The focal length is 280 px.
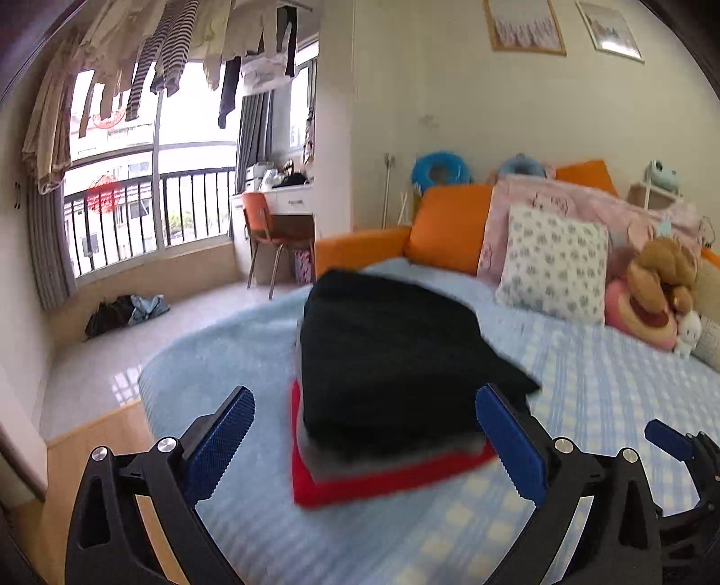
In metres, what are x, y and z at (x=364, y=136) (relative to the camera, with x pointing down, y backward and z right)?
(-0.892, -1.210, 0.008)

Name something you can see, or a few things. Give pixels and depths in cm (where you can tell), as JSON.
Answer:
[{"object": "black garment", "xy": [392, 356], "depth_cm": 27.3}, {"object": "blue checked bed", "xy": [608, 383]}, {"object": "orange chair", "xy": [266, 225], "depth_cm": 179.4}]

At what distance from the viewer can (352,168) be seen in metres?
1.215

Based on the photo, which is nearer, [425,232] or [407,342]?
[407,342]

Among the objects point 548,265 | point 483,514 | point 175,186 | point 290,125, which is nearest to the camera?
point 483,514

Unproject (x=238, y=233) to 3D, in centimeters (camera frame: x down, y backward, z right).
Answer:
(-68.8, -220.8, -110.7)

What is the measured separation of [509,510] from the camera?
231 mm

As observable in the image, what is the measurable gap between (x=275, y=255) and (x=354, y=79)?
1517 mm

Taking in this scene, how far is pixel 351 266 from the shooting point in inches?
39.56

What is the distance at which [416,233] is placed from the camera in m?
1.179

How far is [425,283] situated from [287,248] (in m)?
1.614

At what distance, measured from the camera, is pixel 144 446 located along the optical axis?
0.674 m

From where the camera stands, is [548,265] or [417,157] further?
[417,157]

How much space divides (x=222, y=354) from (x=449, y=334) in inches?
17.77

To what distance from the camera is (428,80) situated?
3.849ft

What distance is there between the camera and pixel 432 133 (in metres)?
1.302

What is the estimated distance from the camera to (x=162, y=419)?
0.343 m

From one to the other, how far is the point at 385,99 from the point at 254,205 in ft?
3.823
